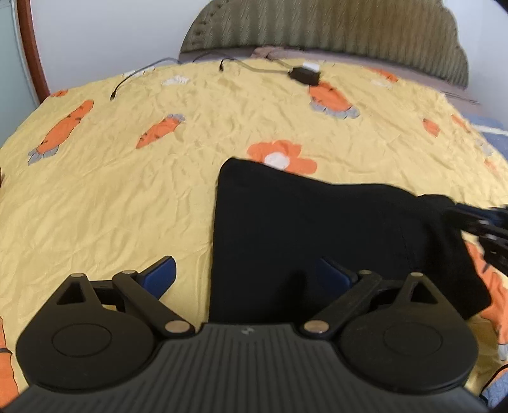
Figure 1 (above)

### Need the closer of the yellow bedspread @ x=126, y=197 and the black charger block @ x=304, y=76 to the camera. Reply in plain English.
In this photo, of the yellow bedspread @ x=126, y=197 and the black charger block @ x=304, y=76, the one closer to the camera is the yellow bedspread.

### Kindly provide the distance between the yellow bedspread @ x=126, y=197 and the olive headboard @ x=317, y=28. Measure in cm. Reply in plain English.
The yellow bedspread @ x=126, y=197 and the olive headboard @ x=317, y=28 are 114.4 centimeters apart.

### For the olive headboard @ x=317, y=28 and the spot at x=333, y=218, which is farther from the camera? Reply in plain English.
When the olive headboard @ x=317, y=28 and the spot at x=333, y=218 are compared by camera distance, the farther is the olive headboard @ x=317, y=28.

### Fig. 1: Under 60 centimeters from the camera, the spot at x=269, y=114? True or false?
True.

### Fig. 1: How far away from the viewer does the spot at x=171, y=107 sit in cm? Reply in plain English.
The spot at x=171, y=107 sits 42.3 centimeters from the camera.

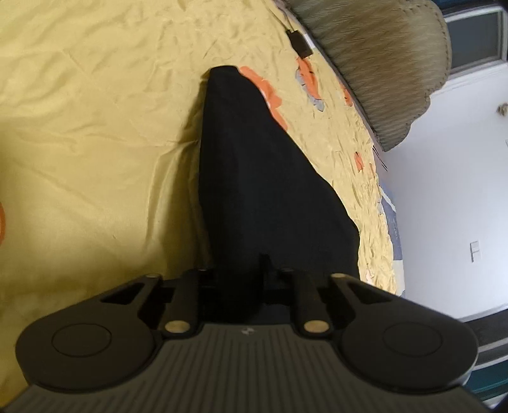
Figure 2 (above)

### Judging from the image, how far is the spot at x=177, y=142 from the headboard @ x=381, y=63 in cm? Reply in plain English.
The Euclidean distance from the spot at x=177, y=142 to the headboard @ x=381, y=63 measures 145.5 centimeters.

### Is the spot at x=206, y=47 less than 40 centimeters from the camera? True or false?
True.

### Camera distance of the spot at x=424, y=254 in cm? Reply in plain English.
From the lens, the spot at x=424, y=254 is about 145.9 centimeters away.

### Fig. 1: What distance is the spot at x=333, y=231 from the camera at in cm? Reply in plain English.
The z-distance from the camera to the spot at x=333, y=231 is 21.6 centimeters.

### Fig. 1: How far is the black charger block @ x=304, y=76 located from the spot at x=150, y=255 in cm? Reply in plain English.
Going straight from the black charger block @ x=304, y=76 to the spot at x=150, y=255 covers 52.7 centimeters.

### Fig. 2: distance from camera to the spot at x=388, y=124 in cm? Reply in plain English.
The depth of the spot at x=388, y=124 is 163.3 centimeters.

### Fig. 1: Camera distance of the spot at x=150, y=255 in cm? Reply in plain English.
Relative to the camera, the spot at x=150, y=255 sits at a depth of 21.1 centimeters.

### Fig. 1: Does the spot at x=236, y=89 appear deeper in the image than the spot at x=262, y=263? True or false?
True.

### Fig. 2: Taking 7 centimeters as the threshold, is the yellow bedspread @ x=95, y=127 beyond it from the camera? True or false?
True.

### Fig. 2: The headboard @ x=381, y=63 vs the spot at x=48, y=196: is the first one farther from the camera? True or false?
True.

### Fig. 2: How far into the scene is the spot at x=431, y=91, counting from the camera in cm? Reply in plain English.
The z-distance from the camera to the spot at x=431, y=91 is 117.1 centimeters.

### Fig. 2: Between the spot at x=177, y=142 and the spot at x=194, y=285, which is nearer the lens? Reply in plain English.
Comparing the spot at x=194, y=285 and the spot at x=177, y=142, the smaller distance from the camera belongs to the spot at x=194, y=285.

